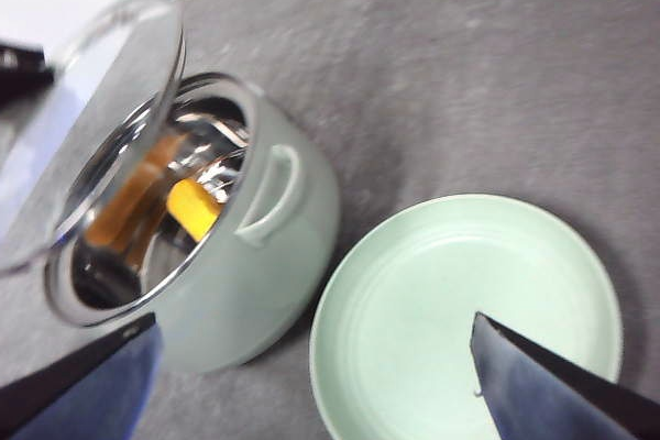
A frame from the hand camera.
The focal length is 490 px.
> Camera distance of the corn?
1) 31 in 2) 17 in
2) 17 in
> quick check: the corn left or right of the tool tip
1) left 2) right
1) left
